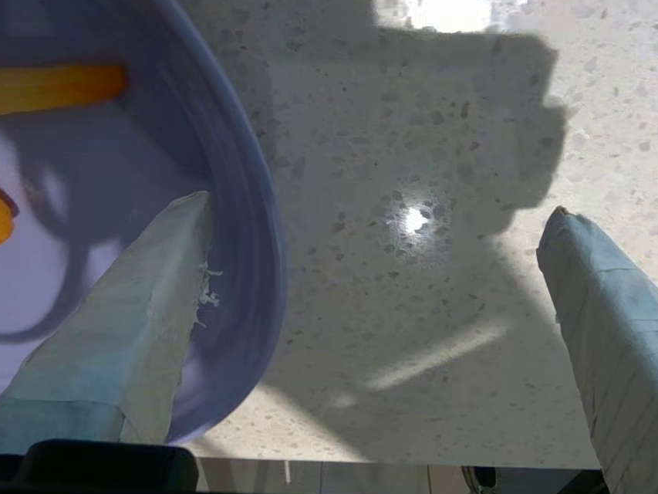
(1) Which one is less deep in the scene, the surface at (x=320, y=112) or the surface at (x=285, y=434)? Tell me briefly.
Solution: The surface at (x=320, y=112).
(2) Which one is less deep in the scene, the surface at (x=399, y=248) or the surface at (x=628, y=70)? Tell me briefly.
Solution: The surface at (x=628, y=70).
(3) Which one is less deep in the scene, the surface at (x=282, y=37) or the surface at (x=409, y=232)? Tell me briefly.
Solution: The surface at (x=282, y=37).
(4) Please report the distance between the lens and the surface at (x=21, y=131). (in centimetres) Tell me briefly.
Solution: Roughly 12.6 centimeters from the viewpoint.
